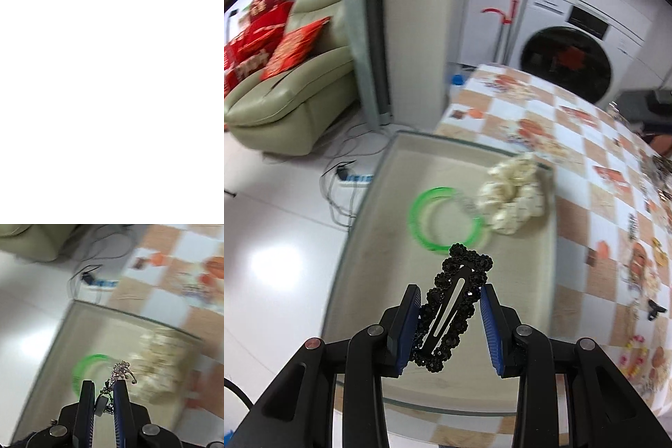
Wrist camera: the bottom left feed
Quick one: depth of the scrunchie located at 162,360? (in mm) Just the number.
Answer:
270
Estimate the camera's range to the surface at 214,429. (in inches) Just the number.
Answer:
9.8
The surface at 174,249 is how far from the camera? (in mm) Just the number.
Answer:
346
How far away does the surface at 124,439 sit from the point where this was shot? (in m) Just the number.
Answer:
0.078
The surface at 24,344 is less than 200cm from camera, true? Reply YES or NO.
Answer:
YES
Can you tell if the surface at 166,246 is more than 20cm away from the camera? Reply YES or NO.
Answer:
YES
